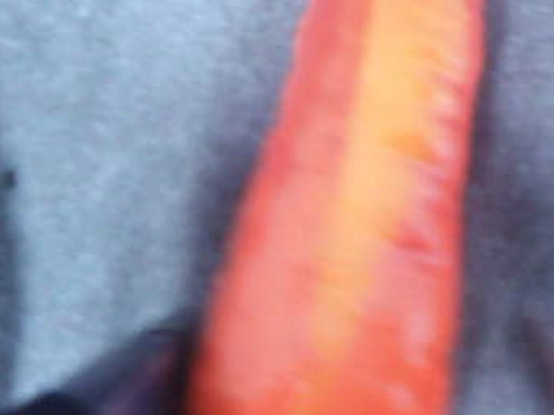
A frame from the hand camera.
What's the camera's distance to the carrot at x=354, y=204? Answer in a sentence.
I'd say 100 millimetres.

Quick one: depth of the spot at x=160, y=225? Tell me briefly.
Approximately 143 millimetres.

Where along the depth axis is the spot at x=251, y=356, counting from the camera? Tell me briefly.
Roughly 101 millimetres.

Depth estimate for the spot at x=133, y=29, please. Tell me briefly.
Estimated at 144 millimetres.

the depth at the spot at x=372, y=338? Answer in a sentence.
I'd say 99 millimetres.

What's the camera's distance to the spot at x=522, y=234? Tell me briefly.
Around 132 millimetres.

